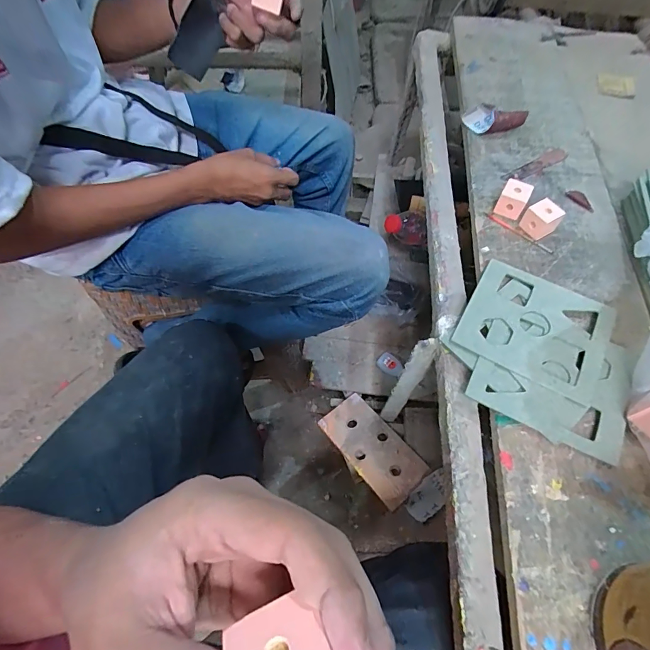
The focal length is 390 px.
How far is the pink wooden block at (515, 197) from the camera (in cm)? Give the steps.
Edge pixels: (522, 181), (504, 218)
Actual span ≈ 5.0 cm
Span in the image = √((522 − 504)² + (218 − 181)²) = 41 px
Depth = focal length × actual span / span in the image = 390 × 5.0 / 41 = 47.6 cm
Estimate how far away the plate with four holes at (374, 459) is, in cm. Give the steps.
Edge pixels: (336, 407), (412, 491)
Actual span ≈ 18.8 cm
Span in the image = √((412 − 336)² + (491 − 407)²) = 113 px
Depth = focal length × actual span / span in the image = 390 × 18.8 / 113 = 64.9 cm
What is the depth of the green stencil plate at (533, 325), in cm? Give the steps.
Edge pixels: (469, 300), (603, 363)
Actual span ≈ 15.2 cm
Span in the image = √((603 − 469)² + (363 − 300)²) = 148 px
Depth = focal length × actual span / span in the image = 390 × 15.2 / 148 = 40.1 cm
